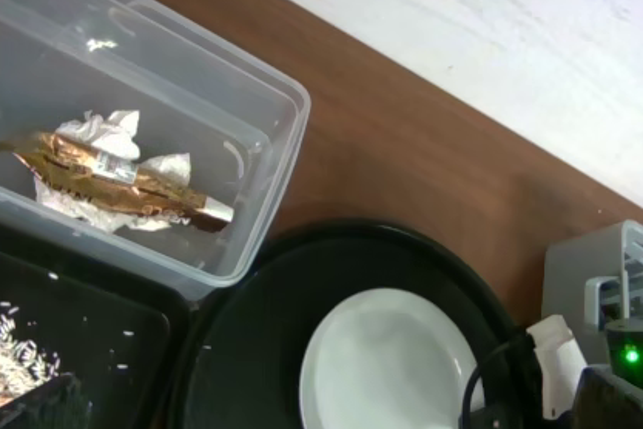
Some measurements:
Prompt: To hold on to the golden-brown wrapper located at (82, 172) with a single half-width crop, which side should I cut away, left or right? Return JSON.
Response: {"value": "right"}

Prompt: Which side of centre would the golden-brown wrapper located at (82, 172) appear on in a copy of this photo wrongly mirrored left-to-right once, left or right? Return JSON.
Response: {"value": "right"}

